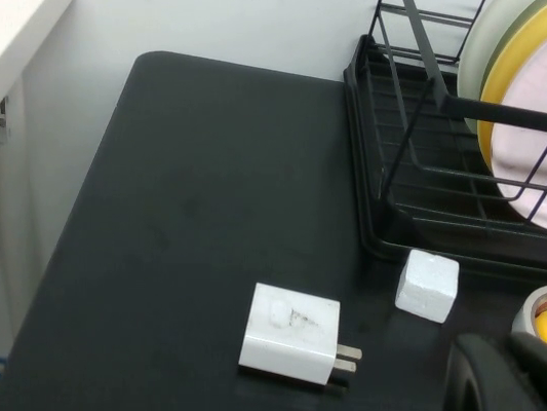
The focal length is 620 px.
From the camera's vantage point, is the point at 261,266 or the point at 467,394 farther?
the point at 261,266

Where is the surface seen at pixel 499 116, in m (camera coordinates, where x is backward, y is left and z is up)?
(-0.385, -0.137, 0.054)

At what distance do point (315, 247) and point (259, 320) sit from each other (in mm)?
122

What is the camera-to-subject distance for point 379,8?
2.234 ft

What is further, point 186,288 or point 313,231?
point 313,231

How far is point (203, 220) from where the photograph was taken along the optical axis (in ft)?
1.523

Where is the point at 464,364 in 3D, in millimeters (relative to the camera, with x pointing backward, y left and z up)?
(-102, -31, -26)

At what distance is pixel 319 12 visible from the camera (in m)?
0.686

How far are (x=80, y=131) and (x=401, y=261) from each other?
47.2 centimetres

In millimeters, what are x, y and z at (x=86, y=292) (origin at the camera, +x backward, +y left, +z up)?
(-385, 117, -54)

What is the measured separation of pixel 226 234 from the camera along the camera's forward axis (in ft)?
1.496

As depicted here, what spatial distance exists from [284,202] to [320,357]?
18.0 cm

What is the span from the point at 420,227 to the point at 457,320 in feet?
0.239

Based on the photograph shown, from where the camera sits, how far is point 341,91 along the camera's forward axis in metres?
0.690

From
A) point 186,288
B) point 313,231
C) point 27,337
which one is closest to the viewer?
point 27,337

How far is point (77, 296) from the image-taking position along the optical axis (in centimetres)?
38.1

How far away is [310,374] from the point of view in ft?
1.158

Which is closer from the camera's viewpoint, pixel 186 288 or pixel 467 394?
pixel 467 394

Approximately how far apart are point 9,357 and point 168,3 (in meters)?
0.457

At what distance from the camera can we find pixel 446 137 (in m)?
0.614

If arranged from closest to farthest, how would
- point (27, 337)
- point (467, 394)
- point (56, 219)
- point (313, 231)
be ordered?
point (467, 394) < point (27, 337) < point (313, 231) < point (56, 219)

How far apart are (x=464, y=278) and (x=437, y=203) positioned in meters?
0.074

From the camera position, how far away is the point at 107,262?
16.10 inches
